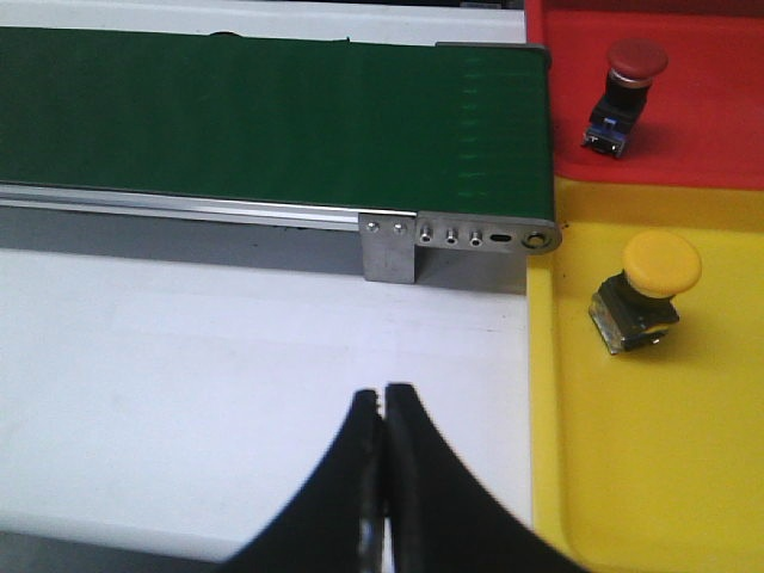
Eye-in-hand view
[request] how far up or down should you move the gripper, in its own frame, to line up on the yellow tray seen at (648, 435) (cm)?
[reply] 12.6 cm down
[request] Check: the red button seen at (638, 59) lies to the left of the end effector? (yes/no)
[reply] no
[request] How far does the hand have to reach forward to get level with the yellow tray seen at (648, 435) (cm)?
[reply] 17.5 cm
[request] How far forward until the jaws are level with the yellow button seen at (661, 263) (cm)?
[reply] 18.2 cm
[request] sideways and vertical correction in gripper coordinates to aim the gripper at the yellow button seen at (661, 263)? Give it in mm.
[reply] 137 mm right and 29 mm down
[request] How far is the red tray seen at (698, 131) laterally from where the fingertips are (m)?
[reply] 0.238 m right
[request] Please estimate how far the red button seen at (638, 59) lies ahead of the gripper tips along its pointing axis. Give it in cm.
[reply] 31.0 cm
